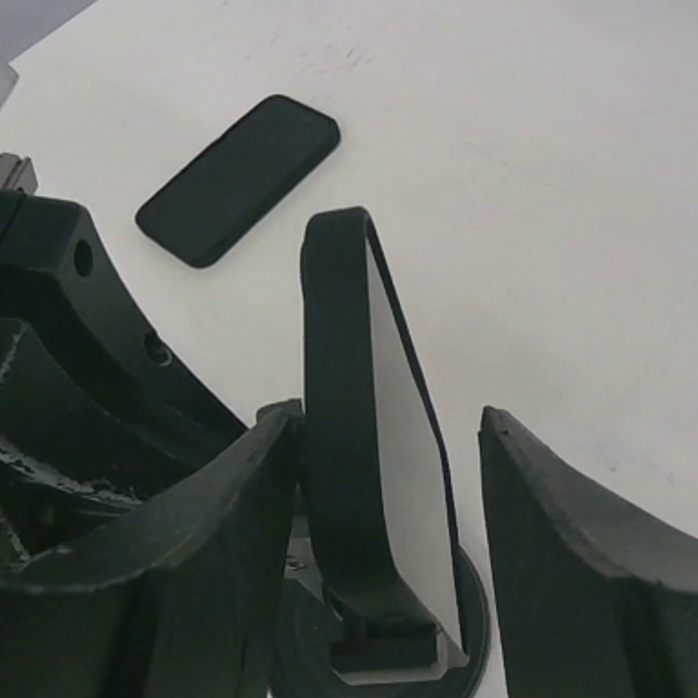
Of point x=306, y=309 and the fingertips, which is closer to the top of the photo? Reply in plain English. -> Point x=306, y=309 is nearer the top of the photo than the fingertips.
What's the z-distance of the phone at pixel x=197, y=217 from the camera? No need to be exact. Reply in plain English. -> 0.49 m, roughly.
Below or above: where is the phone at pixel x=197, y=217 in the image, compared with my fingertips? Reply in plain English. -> In the image, the phone at pixel x=197, y=217 is above the fingertips.
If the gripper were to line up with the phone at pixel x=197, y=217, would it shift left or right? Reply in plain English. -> Left, no doubt.
